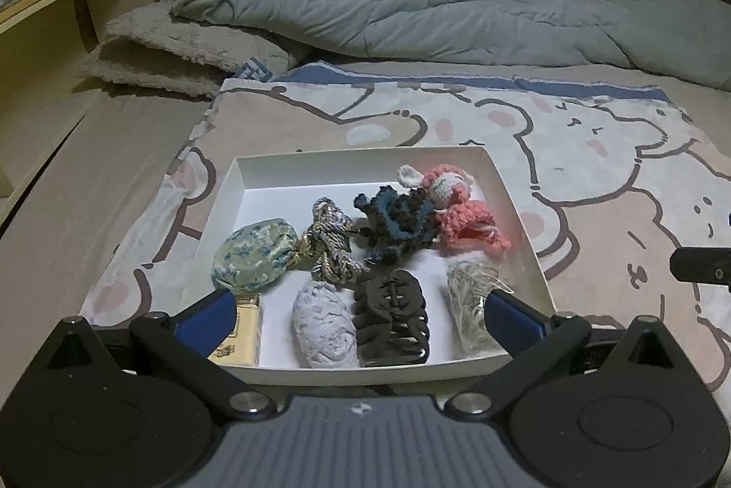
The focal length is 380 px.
Input: Which way should a virtual pan shift the view, right or left, so that the shallow white box at (x=504, y=200) drifts toward the edge?
Output: left
Input: Suppose the pale scrunchie at (x=324, y=323) is to be moved into the pink crochet doll's column of the photo. Is the needed shift toward the left?
Output: no
Input: If you average the pixel positions of the dark blue scrunchie at (x=397, y=220) and the floral pouch, is the result to the right or left of the floral pouch?
Output: right
Input: With a horizontal ruler's zero at the left edge of the photo, which has the smaller reading, the pink crochet doll or the floral pouch?
Output: the floral pouch
